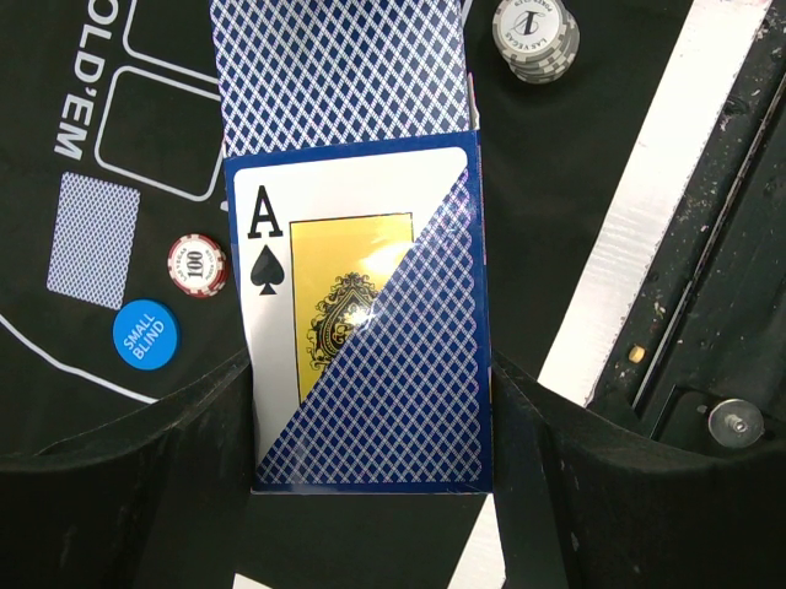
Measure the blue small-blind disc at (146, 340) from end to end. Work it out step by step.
Physical size ≈ 5.0 cm
Endpoints: (146, 300), (146, 369)
Apparent size = 369 − 300 = 69 px
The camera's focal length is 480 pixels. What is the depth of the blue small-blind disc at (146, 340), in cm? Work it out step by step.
Distance from the camera = focal length × physical size / apparent size = 480 × 5.0 / 69 = 34.8 cm
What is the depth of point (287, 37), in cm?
11.8
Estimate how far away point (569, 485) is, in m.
0.075
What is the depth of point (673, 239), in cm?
28.9
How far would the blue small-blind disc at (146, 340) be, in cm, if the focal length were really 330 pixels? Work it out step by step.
Distance from the camera = focal length × physical size / apparent size = 330 × 5.0 / 69 = 23.9 cm
